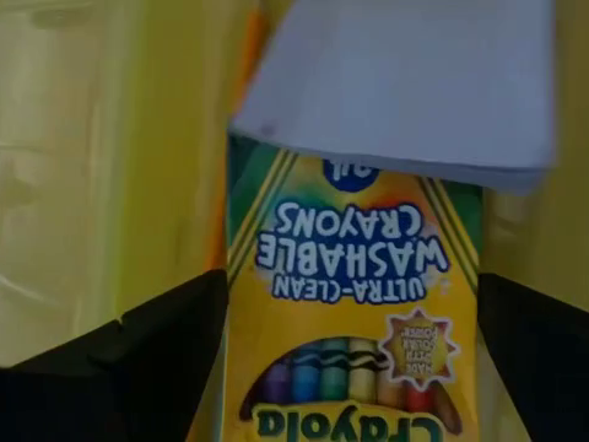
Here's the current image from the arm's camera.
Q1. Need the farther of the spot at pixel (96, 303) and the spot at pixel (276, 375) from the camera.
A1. spot at pixel (96, 303)

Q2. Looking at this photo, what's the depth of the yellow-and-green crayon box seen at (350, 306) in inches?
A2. 4.1

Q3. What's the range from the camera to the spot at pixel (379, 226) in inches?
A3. 4.2

